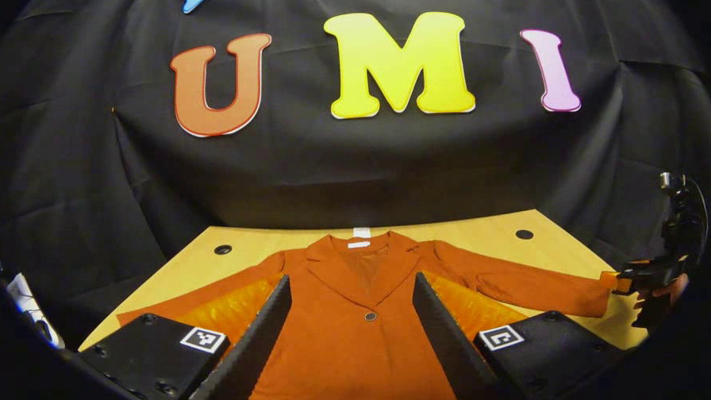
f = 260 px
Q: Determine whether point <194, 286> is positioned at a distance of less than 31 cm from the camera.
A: nope
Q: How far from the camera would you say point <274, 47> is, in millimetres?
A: 483 mm
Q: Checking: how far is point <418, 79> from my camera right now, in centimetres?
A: 50.2 cm
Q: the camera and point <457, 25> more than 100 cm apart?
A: nope
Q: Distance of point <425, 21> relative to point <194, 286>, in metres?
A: 0.879 m
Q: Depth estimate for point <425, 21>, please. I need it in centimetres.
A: 43.8 cm
